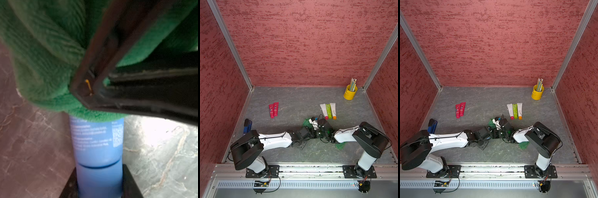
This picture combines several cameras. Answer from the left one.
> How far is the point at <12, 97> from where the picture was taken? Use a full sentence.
The depth of the point at <12, 97> is 0.10 m.
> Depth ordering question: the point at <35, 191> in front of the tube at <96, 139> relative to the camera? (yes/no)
No
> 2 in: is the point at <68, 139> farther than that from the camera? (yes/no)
Yes
